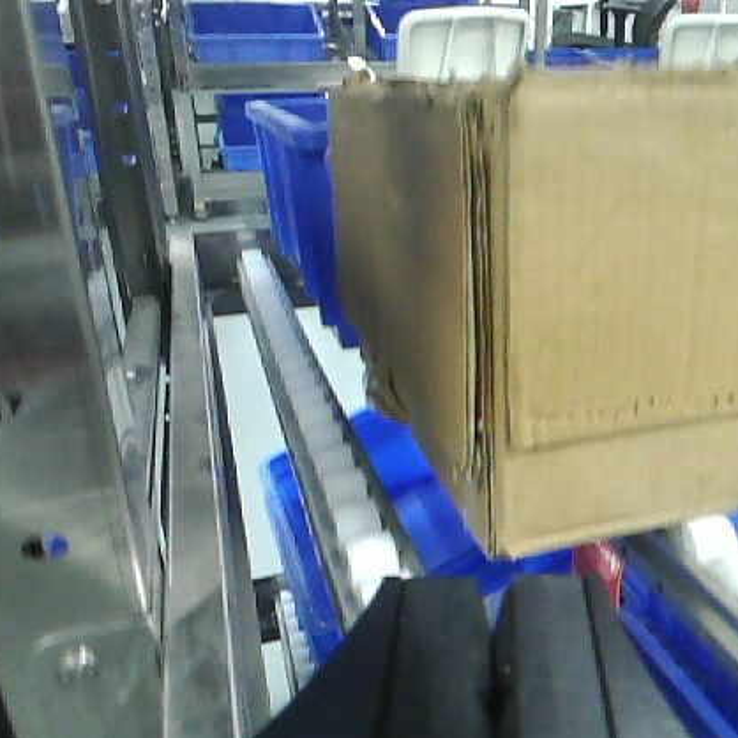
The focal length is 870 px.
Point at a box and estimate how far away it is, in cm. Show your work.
Pixel: (726, 301)
Endpoints: (695, 73), (695, 516)
Size in the image = 516 - 73 = 443 px
Real size ~ 19.2 cm
Depth = focal length * real size / size in the image = 870 * 19.2 / 443 = 37.7 cm
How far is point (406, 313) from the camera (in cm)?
42.1
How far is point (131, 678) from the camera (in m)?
0.299
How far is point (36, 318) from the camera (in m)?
0.243
